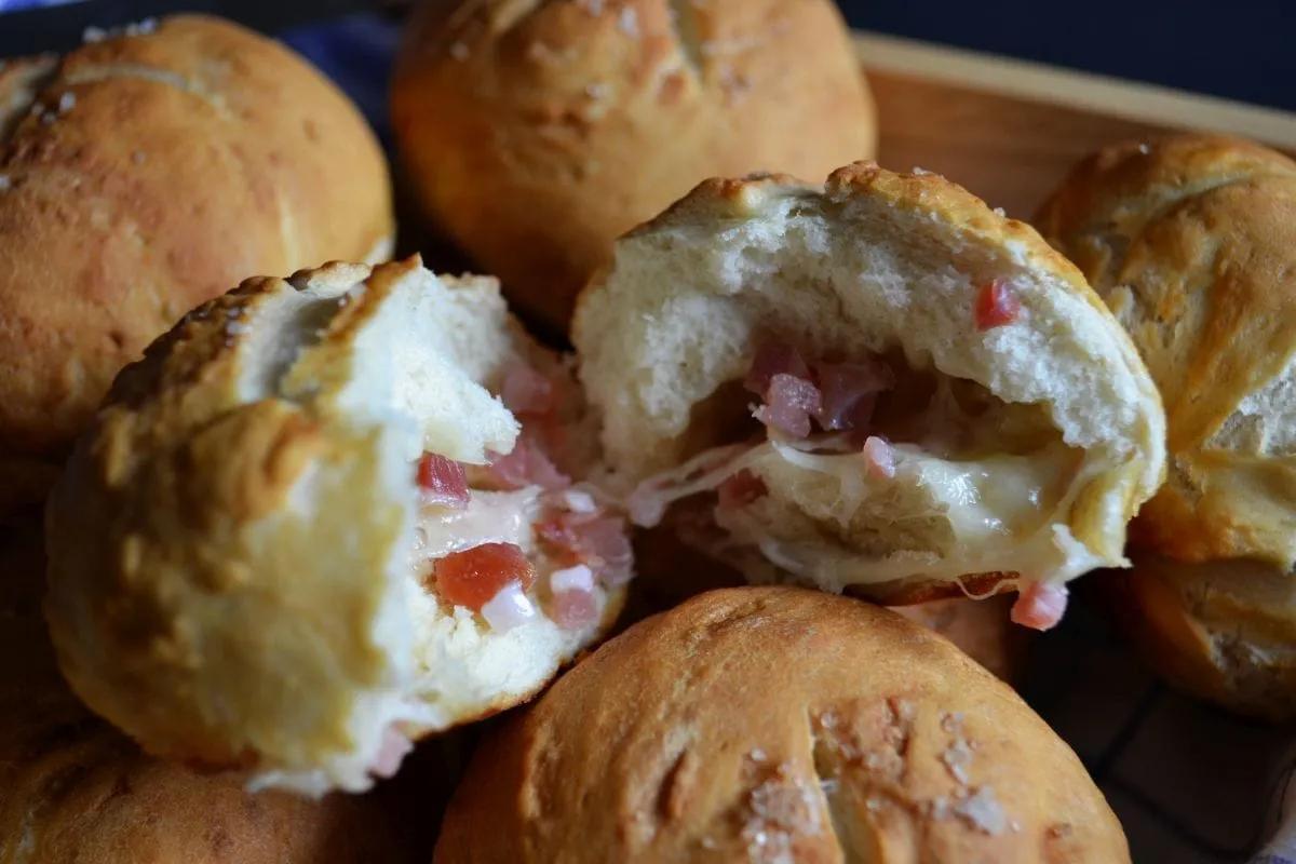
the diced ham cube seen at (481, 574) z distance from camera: 22 cm
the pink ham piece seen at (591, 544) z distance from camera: 23 cm
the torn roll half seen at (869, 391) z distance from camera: 23 cm
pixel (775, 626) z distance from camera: 21 cm
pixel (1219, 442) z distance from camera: 23 cm
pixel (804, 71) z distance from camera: 29 cm
